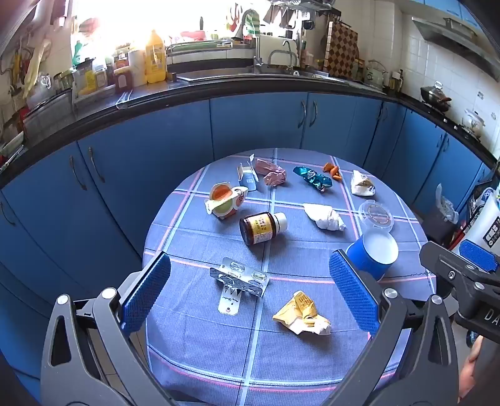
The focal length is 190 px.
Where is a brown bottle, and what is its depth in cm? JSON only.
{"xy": [261, 227], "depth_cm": 27.3}
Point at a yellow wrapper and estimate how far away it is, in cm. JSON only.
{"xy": [302, 314], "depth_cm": 20.7}
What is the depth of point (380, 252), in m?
0.23
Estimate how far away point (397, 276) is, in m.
0.24
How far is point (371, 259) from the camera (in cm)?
22.0
